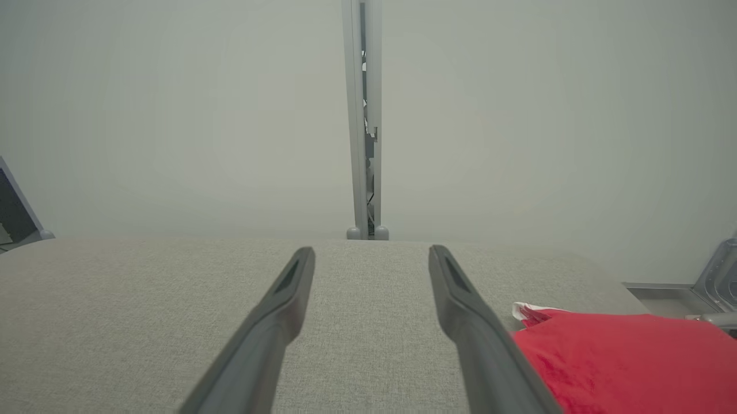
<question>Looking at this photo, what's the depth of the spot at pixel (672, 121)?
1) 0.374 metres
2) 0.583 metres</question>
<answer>2) 0.583 metres</answer>
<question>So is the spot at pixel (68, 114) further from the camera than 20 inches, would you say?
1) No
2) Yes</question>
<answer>2) Yes</answer>
